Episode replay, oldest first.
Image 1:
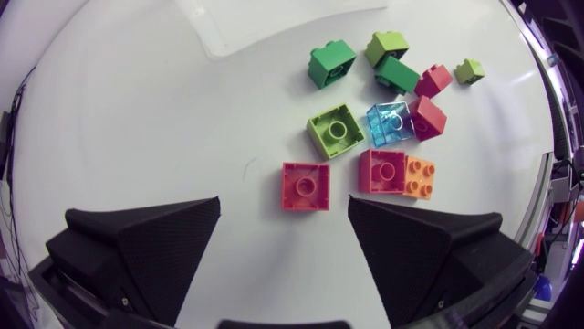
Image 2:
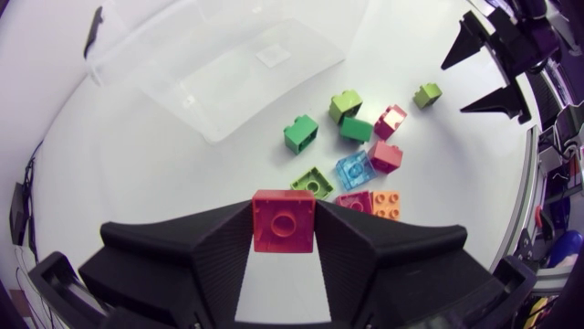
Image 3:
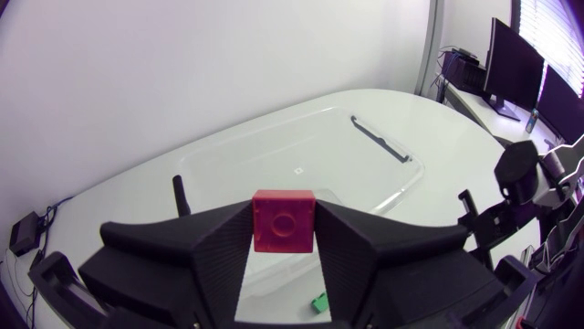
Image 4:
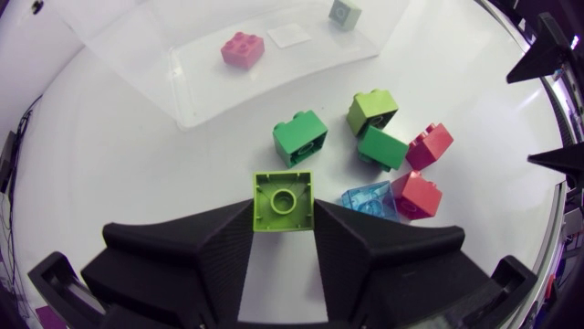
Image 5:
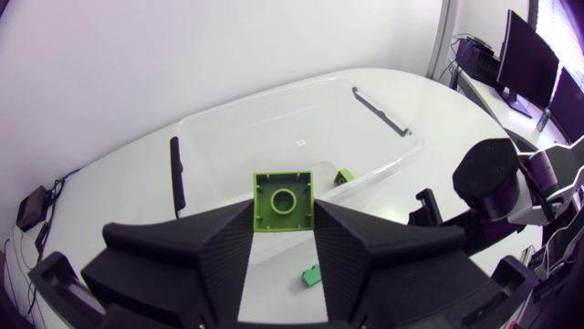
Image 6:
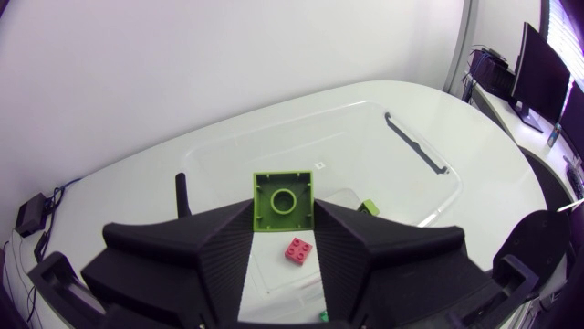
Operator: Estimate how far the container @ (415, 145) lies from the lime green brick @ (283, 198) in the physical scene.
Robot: My estimate is 21.6 centimeters.
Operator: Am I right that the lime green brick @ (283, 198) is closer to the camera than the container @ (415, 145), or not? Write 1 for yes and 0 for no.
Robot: 1
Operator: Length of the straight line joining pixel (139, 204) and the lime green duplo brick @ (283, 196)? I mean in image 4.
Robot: approx 13.5 centimeters
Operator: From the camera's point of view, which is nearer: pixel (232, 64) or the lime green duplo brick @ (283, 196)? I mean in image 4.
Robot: The lime green duplo brick @ (283, 196) is the nearer one.
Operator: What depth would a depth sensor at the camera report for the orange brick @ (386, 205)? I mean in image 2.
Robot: Looks like 18.6 centimeters.
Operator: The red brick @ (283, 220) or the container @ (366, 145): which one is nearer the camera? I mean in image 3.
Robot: That would be the red brick.
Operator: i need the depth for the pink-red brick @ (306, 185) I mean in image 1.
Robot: About 13.9 centimeters.
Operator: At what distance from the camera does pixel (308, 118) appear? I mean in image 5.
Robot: Approximately 33.9 centimeters.
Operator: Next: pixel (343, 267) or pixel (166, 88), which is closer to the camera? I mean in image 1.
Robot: It's pixel (343, 267).
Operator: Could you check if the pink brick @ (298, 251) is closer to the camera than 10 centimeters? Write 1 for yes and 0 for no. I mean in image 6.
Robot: 0
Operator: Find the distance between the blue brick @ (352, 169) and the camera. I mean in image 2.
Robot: That's 19.9 centimeters.
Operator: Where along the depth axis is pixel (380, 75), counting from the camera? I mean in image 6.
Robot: Around 75.6 centimeters.
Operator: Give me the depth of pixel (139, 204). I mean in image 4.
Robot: Close to 14.7 centimeters.
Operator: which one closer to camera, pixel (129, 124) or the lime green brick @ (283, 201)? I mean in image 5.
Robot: The lime green brick @ (283, 201), it seems.
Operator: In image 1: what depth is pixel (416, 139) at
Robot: About 16.3 centimeters.
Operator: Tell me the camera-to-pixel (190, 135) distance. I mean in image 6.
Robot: Looks like 52.3 centimeters.
